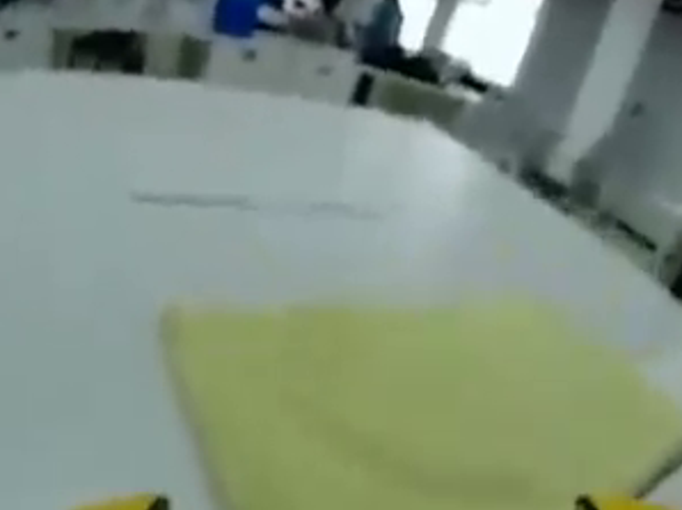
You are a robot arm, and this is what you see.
Prompt: Pixel (669, 156) is less than 2000 mm from camera, true?
[1] Yes [2] No
Response: [2] No

Prompt: Pixel (62, 506) is less than 73 mm from camera, true?
[1] No [2] Yes
Response: [1] No

Prompt: Pixel (559, 149) is less than 1600 mm from camera, true?
[1] Yes [2] No
Response: [2] No

